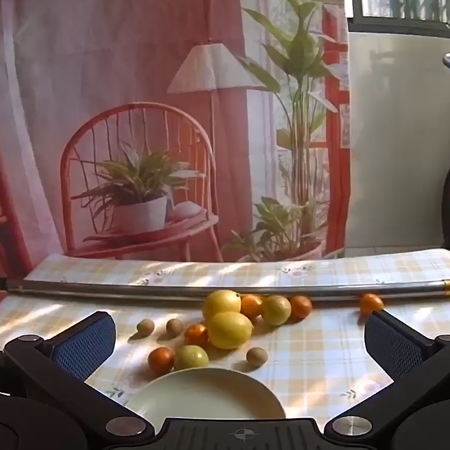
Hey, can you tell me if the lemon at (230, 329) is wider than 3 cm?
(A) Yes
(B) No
A
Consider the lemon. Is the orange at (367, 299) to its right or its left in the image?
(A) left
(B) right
B
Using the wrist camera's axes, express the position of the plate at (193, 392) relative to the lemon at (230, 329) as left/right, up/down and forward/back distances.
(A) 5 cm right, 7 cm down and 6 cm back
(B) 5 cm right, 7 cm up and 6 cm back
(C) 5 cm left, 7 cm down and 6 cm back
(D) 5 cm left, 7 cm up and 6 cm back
C
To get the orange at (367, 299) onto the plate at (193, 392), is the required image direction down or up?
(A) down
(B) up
A
